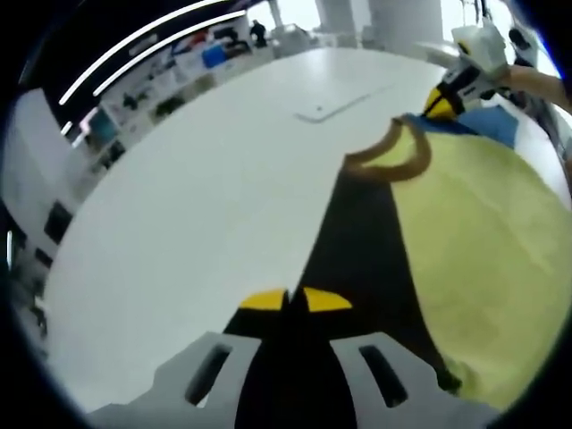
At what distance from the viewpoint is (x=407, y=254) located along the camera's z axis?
0.119 m

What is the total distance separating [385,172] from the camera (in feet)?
0.550

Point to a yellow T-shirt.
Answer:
(487, 241)

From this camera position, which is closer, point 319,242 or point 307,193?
point 319,242

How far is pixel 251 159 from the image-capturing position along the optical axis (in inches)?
8.98

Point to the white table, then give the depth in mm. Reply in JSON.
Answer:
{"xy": [206, 197], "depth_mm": 206}

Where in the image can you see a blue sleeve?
(493, 125)

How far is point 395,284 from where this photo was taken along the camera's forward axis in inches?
4.29

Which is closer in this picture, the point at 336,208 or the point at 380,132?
the point at 336,208

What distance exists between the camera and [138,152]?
0.405 meters

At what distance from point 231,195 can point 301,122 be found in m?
0.148

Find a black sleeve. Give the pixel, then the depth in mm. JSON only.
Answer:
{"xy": [357, 250], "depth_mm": 133}

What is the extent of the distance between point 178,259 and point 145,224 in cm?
10.5

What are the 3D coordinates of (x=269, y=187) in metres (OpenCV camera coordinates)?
(-0.024, -0.022, 0.193)

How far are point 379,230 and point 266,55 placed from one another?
7.879ft

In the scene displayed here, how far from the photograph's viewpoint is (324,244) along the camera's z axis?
14.2cm

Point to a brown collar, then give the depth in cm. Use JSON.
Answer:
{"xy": [393, 159], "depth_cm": 17.6}

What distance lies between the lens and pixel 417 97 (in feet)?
0.859

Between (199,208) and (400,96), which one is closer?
(199,208)

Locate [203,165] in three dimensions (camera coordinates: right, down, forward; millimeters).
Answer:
(-130, -63, 249)

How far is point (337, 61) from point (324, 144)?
1.697ft

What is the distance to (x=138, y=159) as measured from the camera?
1.207 ft
